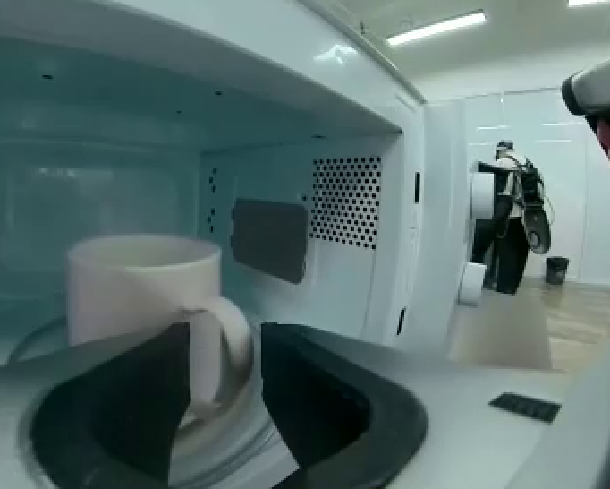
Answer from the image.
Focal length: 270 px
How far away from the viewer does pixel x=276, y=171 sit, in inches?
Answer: 9.2 inches
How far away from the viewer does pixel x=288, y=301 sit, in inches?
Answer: 9.5 inches
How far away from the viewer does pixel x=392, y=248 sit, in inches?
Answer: 7.4 inches
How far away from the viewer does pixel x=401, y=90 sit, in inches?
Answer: 6.3 inches
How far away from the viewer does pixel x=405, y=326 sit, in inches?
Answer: 9.0 inches
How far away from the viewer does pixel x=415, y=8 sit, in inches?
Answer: 115.8 inches
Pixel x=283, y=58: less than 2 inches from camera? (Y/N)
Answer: N
